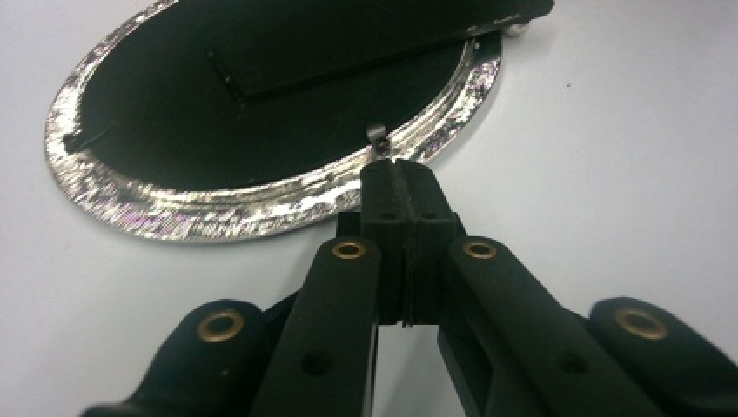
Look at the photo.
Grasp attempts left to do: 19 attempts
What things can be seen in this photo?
A black gripper, an oval object with a shiny silver rim and a black back, and a pale surface underneath are in view.
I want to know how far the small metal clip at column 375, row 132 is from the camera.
4.7 inches
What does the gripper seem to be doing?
It seems to be reaching its closed jaws toward a small metal tab at the edge of the silver-rimmed oval object.
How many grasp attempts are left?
19 attempts
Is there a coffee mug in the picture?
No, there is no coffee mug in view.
